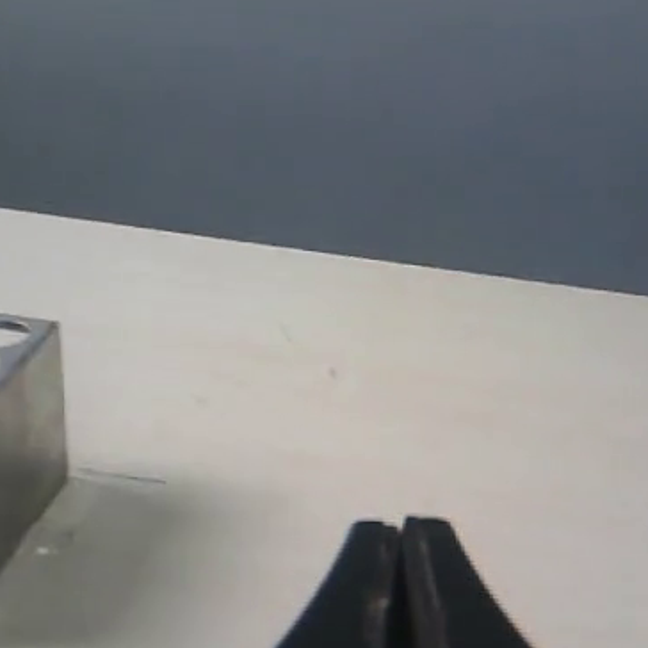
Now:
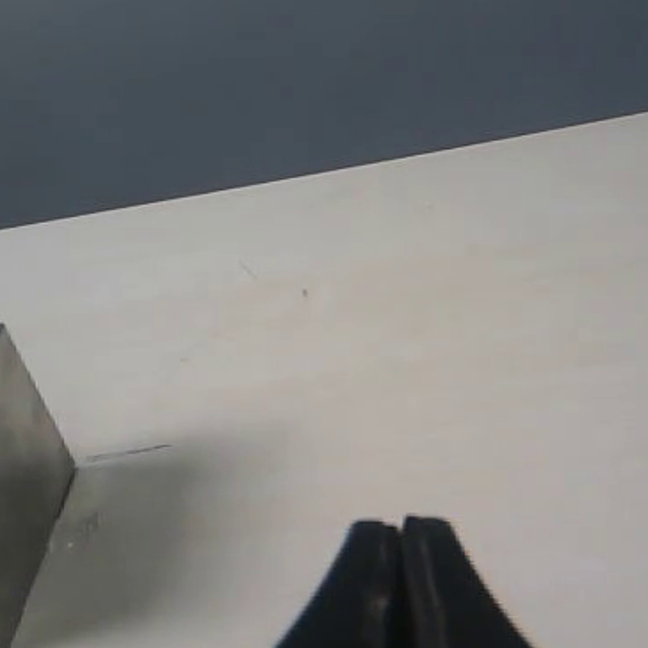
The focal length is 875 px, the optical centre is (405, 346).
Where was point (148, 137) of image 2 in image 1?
[217, 170]
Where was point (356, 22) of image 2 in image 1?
[445, 130]
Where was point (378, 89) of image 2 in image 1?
[444, 196]
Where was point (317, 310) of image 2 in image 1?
[339, 393]
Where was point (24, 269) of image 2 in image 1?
[69, 261]
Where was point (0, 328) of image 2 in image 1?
[53, 327]
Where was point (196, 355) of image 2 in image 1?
[213, 400]
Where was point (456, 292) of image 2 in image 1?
[475, 419]
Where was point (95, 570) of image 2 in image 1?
[58, 586]
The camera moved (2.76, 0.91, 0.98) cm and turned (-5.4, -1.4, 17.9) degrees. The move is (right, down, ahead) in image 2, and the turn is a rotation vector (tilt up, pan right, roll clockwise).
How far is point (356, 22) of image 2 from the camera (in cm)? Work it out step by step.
Match in image 1: (445, 130)
Lens distortion: small
Without the rotation = (445, 130) rotated by (5.4, 1.4, -17.9) degrees = (384, 36)
Disparity in x = 384 − 356 = 28 px
Pixels from centre = 384 − 405 = -21 px
Depth = (focal length × move right − pixels from centre × move ahead) / disparity = (875 × 2.76 − (-21) × 0.98) / 28 = (2415 − (-20.58)) / 28 = 2435.58 / 28 = 87.0 cm
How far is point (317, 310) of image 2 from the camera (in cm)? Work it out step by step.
Match in image 1: (339, 393)
Lens distortion: small
Without the rotation = (339, 393) rotated by (5.4, 1.4, -17.9) degrees = (365, 326)
Disparity in x = 365 − 317 = 48 px
Pixels from centre = 365 − 405 = -40 px
Depth = (focal length × move right − pixels from centre × move ahead) / disparity = (875 × 2.76 − (-40) × 0.98) / 48 = (2415 − (-39.2)) / 48 = 2454.2 / 48 = 51.1 cm
